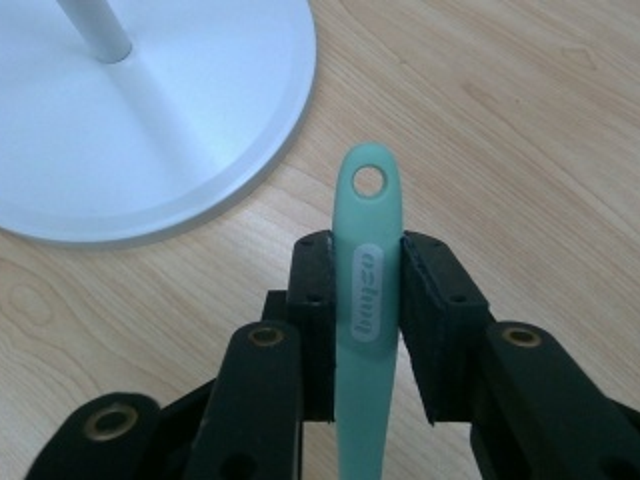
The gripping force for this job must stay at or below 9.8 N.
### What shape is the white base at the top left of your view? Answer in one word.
Round

### Check if point (535, 171) is closer to camera than the teal spatula located at (367, 291). Answer yes or no.
No

### How far does point (53, 251) lie from the point of view of this shot? Answer in m. Leave out the unit.
0.205

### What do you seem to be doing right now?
I seem to be holding a teal-handled utensil between my gripper's jaws above a wooden surface.

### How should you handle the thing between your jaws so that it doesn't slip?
Keep a firm, steady grip.

### Of point (313, 71) and point (175, 379), which has the smaller depth?
point (175, 379)

### Does point (277, 351) fall at a range of less than 0.05 m from the camera? Answer yes or no.
No

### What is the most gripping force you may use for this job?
I may use at most 9.8 N of gripping force.

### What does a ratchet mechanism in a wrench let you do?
It lets you keep turning a fastener in one direction without lifting the wrench off to reset it.

